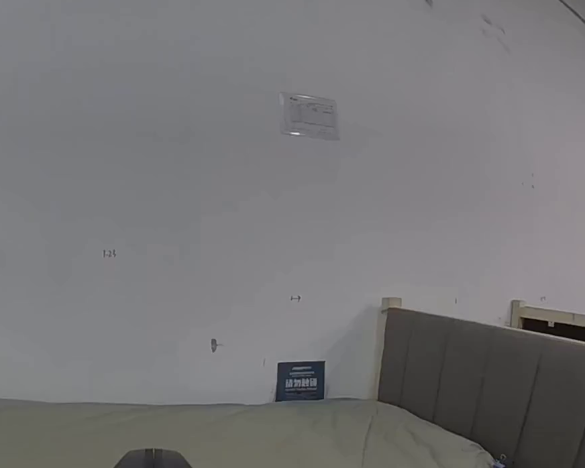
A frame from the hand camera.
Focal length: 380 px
The distance from the camera to the spot at x=145, y=403 is 105 cm.
The distance from the camera to the spot at x=436, y=133 is 158 cm.
The distance from the camera to the spot at x=25, y=155 is 99 cm.
The distance from the camera to the spot at x=330, y=9 is 146 cm.
The distance from the camera to the spot at x=47, y=367 is 94 cm.
The distance from the camera to the spot at x=191, y=62 is 122 cm.
